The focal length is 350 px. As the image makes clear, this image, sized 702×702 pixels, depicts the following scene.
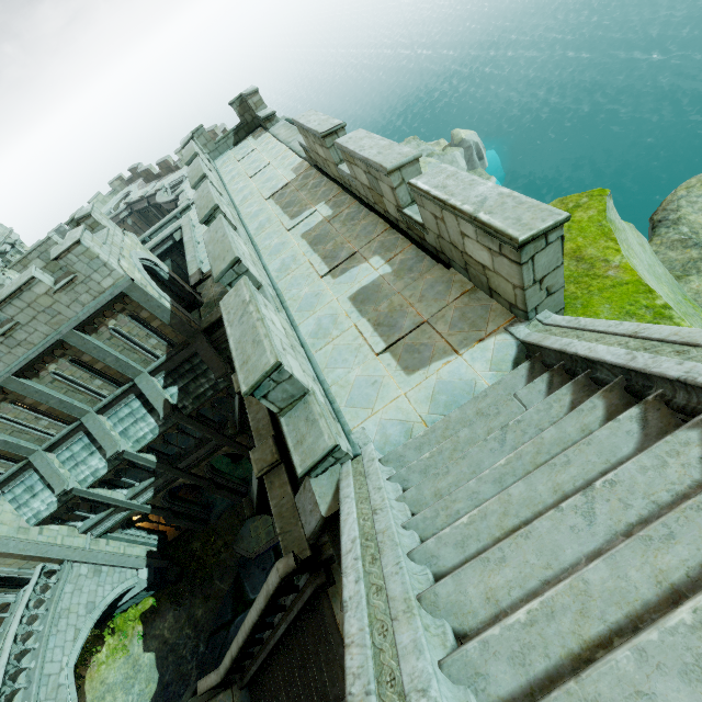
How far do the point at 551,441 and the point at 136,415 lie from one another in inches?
740

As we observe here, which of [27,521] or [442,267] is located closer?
[442,267]

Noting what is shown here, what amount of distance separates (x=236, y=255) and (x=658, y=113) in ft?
187

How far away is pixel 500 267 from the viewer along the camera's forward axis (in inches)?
165

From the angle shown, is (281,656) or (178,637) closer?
(281,656)

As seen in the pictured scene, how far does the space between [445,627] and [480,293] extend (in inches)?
164

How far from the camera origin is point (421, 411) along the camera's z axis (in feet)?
14.9

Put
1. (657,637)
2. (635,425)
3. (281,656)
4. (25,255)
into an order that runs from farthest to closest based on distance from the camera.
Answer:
(25,255) > (281,656) > (635,425) > (657,637)

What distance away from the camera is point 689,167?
131 feet

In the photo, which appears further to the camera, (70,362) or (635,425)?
(70,362)

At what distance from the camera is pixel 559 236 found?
12.4 ft

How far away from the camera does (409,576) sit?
2455 mm

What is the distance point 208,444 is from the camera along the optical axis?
63.4 feet

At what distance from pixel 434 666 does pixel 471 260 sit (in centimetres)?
432

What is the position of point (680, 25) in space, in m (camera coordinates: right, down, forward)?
(53.64, -52.93, 57.12)

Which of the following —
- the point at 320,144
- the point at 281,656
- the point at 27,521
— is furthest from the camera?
the point at 27,521

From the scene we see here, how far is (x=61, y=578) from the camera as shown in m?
17.6

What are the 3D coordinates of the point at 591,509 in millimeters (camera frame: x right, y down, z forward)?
(1479, 974, 2156)

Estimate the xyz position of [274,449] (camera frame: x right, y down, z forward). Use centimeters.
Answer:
(-222, 286, 1023)

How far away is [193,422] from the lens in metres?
17.6

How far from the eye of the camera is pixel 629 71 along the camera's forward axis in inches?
2051

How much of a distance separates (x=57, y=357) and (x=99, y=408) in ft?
10.6

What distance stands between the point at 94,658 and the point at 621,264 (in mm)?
31162
